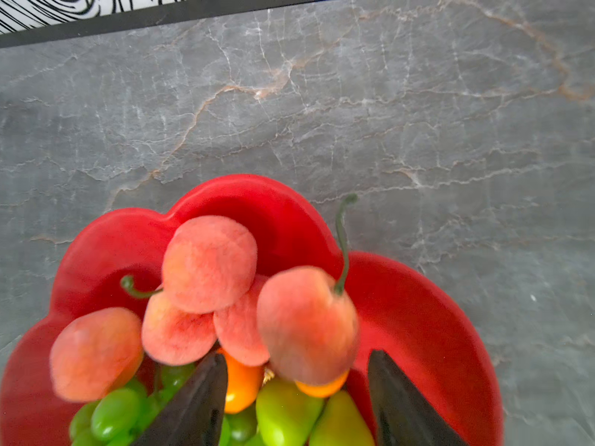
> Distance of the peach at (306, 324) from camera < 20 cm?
Yes.
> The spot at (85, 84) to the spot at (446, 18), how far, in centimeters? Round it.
About 29 cm.
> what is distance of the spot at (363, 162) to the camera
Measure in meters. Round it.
About 0.15 m.
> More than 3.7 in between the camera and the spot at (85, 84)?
Yes.
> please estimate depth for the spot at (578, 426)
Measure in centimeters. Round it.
About 12 cm.
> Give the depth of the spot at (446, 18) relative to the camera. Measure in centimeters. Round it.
About 15 cm.
